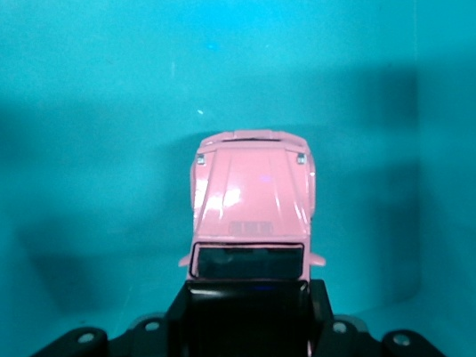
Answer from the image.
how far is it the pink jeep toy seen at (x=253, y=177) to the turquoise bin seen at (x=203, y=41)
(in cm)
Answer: Straight line: 7.1 centimetres.
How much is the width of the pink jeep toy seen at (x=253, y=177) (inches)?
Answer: Around 2.1 inches, I'd say.
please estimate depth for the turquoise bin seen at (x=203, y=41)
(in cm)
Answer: I'd estimate 16.5 centimetres.
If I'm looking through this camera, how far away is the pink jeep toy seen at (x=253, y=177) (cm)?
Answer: Approximately 14.9 centimetres.
